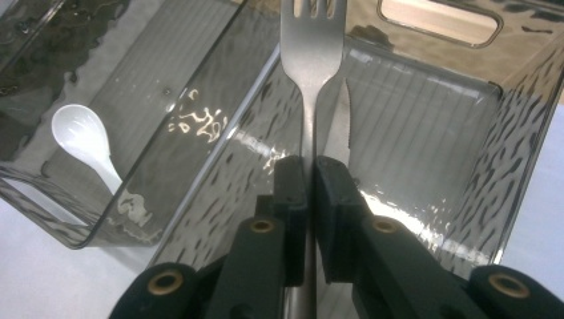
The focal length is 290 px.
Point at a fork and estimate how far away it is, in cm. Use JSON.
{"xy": [311, 29], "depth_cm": 9.2}
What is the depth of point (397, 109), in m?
0.24
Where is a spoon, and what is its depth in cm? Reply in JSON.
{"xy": [77, 125], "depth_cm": 26.4}
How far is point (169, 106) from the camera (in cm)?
27.8
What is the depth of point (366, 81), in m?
0.26
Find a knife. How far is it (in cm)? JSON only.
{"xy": [337, 146], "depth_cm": 24.2}
